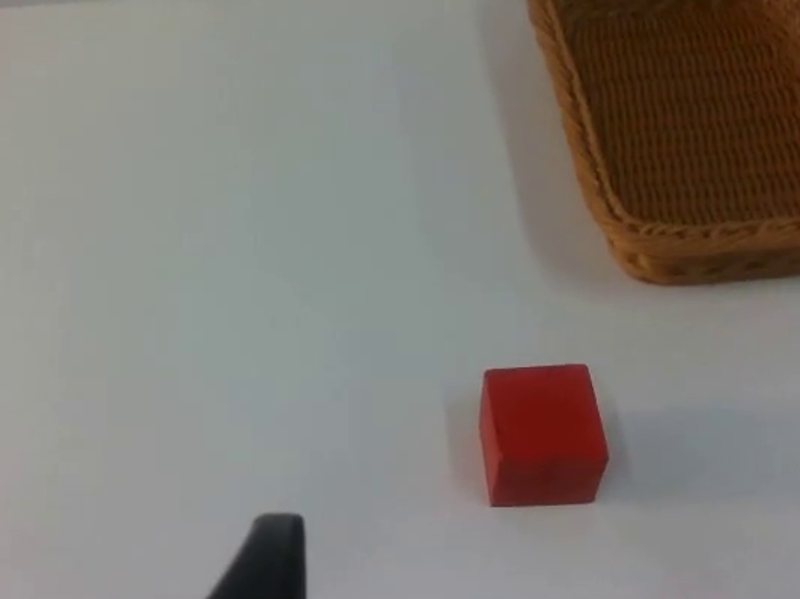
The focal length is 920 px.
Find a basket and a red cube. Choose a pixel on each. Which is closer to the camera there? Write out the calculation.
Basket: pixel (639, 237), depth ≈ 45.9 cm
Red cube: pixel (544, 435), depth ≈ 41.0 cm
Compare the depths: 41.0 < 45.9
Closer: red cube
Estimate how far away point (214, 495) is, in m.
0.46
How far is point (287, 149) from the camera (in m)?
0.61
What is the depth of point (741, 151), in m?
0.56
